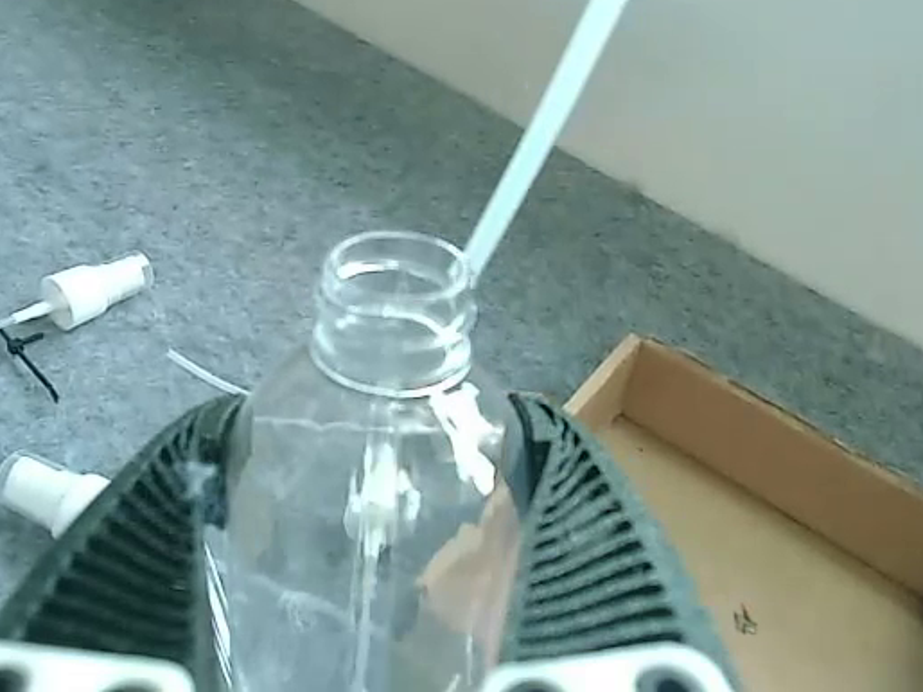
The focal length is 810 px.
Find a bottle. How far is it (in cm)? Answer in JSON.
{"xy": [374, 450], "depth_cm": 10.3}
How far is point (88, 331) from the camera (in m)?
0.332
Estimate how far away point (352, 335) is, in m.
0.103
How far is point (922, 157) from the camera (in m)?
0.400
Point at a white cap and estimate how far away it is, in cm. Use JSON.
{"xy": [79, 292], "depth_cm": 32.4}
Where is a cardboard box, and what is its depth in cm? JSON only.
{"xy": [821, 561], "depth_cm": 30.1}
